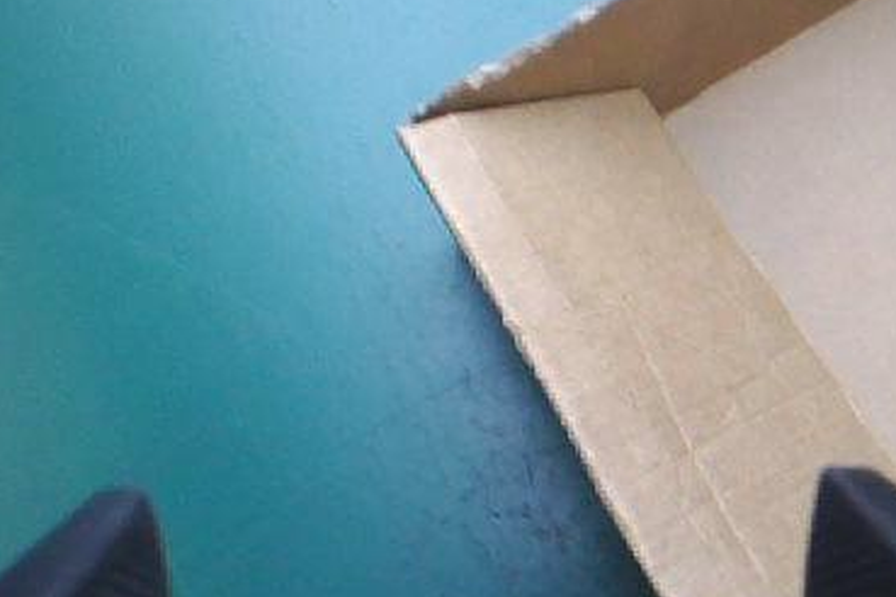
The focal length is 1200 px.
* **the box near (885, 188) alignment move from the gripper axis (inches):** 5.3 right, then 1.9 down
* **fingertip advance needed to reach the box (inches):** 10.6
